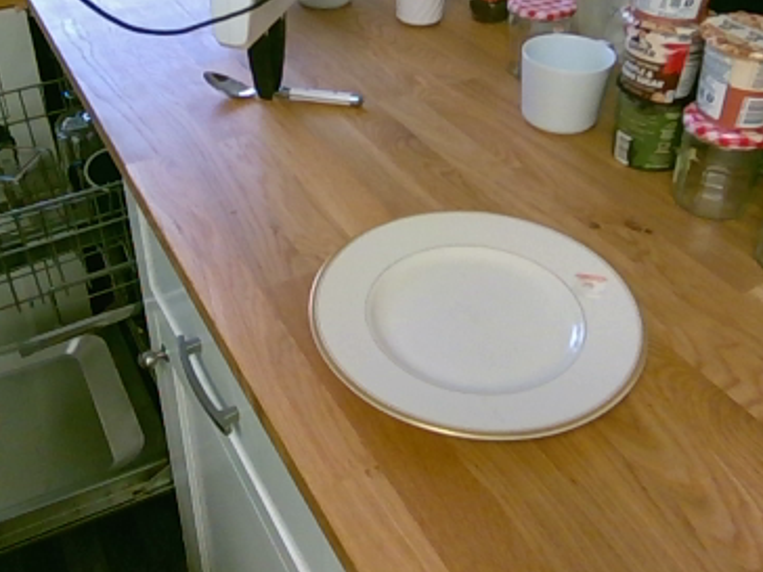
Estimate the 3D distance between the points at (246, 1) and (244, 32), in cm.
3.3
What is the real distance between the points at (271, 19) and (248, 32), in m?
0.065
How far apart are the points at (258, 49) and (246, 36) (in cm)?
7.8
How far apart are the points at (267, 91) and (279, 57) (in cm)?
4.7
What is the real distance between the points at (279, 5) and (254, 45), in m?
0.053
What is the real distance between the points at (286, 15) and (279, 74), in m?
0.071
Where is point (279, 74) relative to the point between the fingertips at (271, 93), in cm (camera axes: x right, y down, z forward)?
1.0, -2.3, 0.0
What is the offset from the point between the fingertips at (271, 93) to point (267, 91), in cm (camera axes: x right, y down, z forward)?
-0.2, 0.0, -2.8
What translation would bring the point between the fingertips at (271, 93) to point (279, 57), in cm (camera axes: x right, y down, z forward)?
1.1, -4.1, -1.2
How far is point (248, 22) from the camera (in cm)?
82.1
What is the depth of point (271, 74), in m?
0.932
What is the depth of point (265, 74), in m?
0.928
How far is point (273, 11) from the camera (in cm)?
88.7
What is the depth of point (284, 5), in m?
0.914
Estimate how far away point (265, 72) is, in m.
0.926
